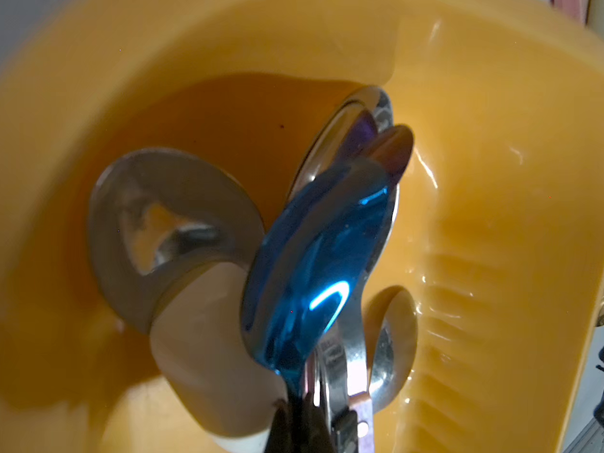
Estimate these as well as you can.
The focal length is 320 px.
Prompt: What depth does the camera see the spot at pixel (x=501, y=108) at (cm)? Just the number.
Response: 10.4

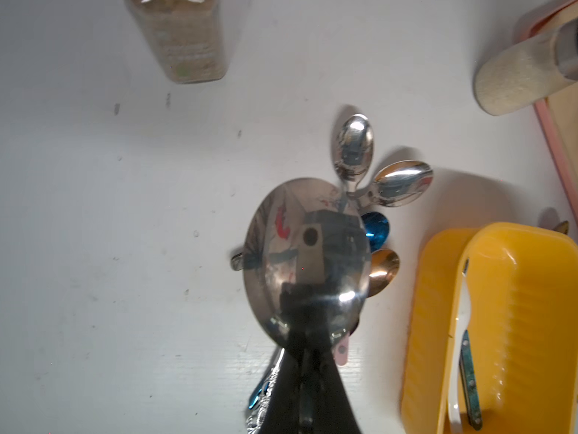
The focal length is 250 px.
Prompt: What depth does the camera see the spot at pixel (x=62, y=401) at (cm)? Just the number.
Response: 21.2

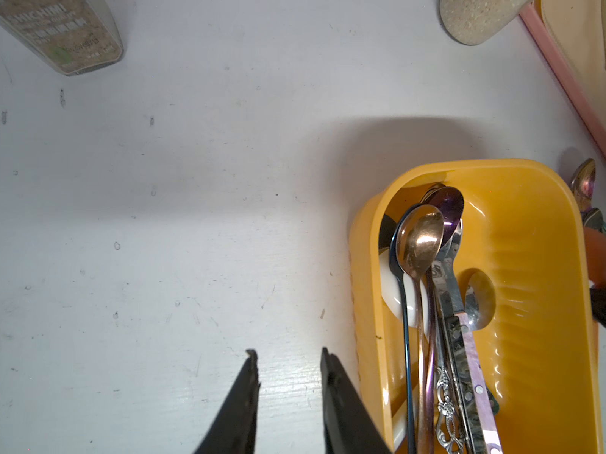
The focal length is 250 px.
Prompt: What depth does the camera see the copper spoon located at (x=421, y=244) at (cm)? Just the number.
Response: 20.0

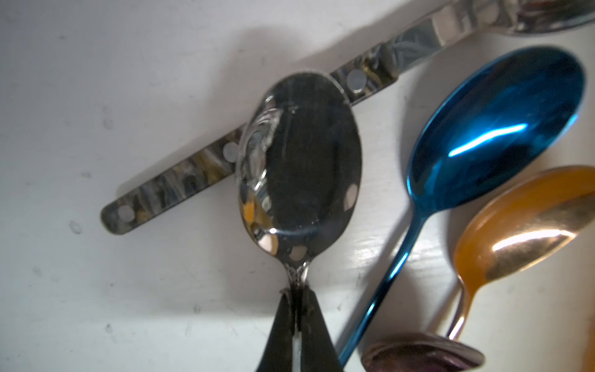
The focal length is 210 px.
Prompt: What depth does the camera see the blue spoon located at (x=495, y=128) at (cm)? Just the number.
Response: 6.7

